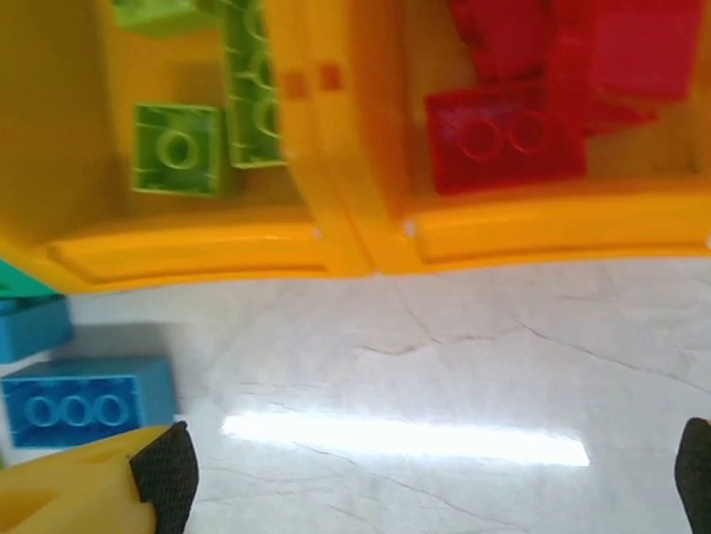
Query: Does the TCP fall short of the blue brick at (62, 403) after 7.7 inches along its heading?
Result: no
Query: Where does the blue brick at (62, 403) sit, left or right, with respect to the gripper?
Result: left
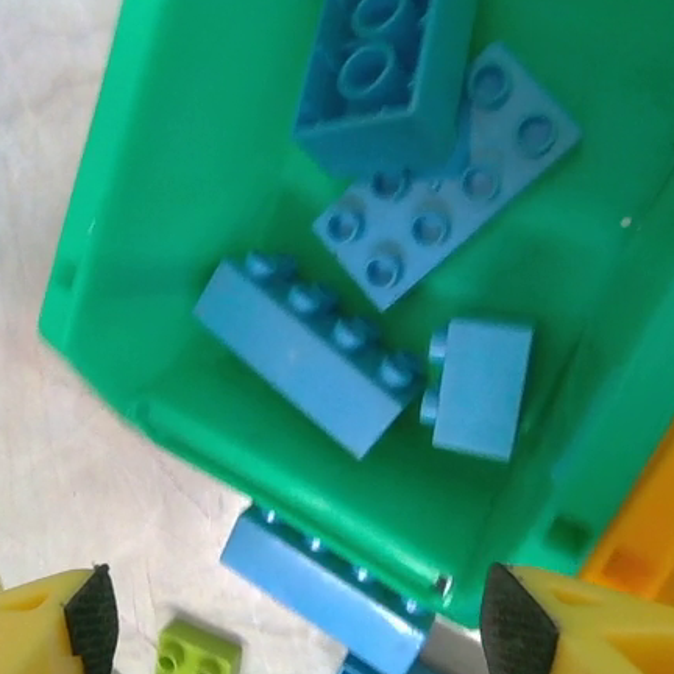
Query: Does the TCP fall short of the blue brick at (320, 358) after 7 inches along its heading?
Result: no
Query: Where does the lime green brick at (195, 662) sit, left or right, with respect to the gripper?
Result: left
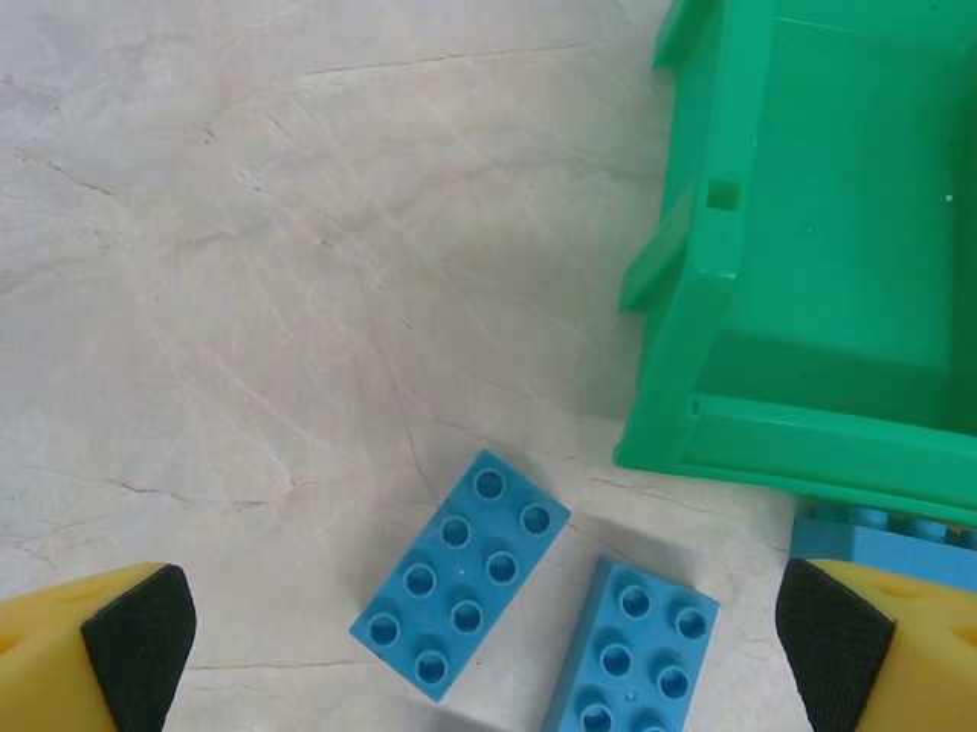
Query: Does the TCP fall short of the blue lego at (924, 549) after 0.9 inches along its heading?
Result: yes
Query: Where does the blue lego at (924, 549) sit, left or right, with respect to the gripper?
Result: right
